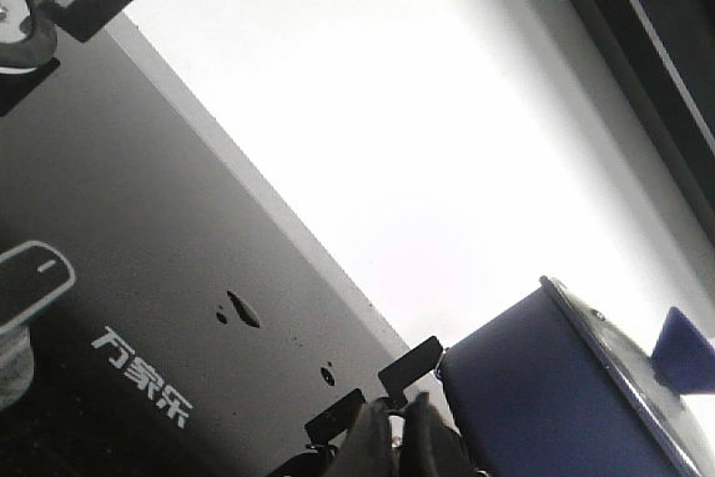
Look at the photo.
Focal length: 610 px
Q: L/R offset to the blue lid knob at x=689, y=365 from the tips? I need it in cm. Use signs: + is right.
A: 16.4
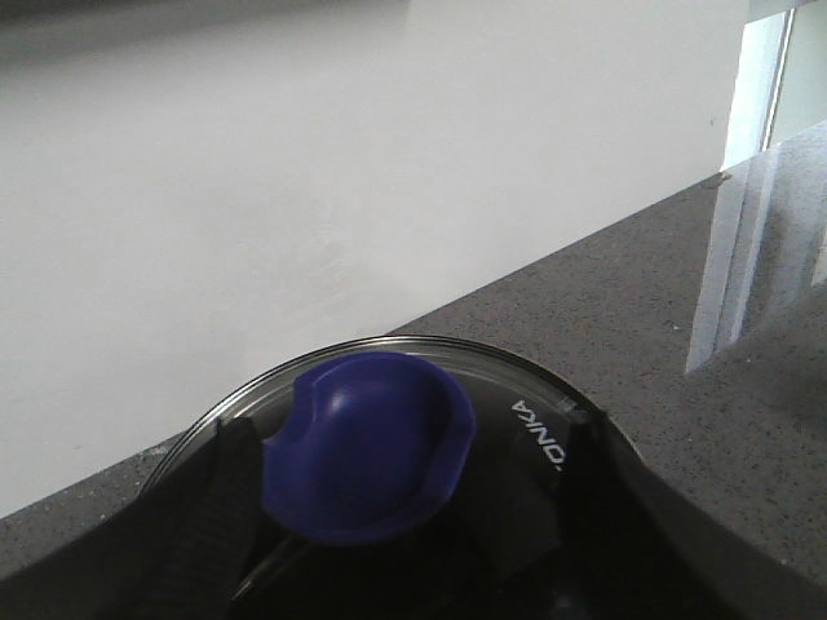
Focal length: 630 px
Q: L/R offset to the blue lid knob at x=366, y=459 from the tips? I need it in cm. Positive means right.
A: -1.2
